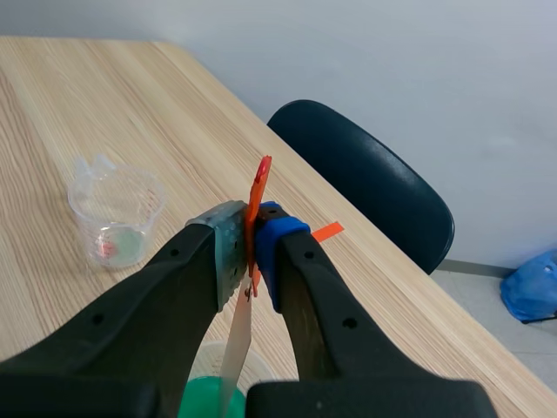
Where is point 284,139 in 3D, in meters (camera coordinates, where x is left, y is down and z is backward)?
(-0.001, -0.140, -0.716)

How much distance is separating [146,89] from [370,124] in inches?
27.01

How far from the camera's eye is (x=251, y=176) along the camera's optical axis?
581 mm

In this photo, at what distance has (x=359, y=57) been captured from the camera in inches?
36.47

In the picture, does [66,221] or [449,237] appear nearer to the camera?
[66,221]

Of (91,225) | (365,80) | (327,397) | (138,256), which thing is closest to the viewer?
(327,397)

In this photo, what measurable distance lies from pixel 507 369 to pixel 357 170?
1.276ft

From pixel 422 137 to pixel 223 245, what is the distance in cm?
116.0

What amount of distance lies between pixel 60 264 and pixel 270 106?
2.493 feet

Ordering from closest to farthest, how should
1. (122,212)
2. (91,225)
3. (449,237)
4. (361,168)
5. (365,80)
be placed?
(91,225) → (122,212) → (449,237) → (361,168) → (365,80)

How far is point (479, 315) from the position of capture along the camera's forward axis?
5.356ft

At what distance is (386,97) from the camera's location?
40.18 inches

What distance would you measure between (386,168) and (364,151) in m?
0.06

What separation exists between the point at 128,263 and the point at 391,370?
38.2 cm

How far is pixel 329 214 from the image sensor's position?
576mm

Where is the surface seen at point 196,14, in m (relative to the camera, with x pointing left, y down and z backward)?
(0.211, -0.465, -0.817)

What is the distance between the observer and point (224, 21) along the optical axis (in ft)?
2.73

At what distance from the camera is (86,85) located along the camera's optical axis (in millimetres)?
612

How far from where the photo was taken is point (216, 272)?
0.342 ft

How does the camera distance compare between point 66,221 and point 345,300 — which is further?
point 66,221

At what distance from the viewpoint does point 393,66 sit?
3.124ft

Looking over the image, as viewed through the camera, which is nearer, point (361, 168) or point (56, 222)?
point (56, 222)

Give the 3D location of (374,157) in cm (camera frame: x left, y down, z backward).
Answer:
(-17.2, -9.3, -64.5)
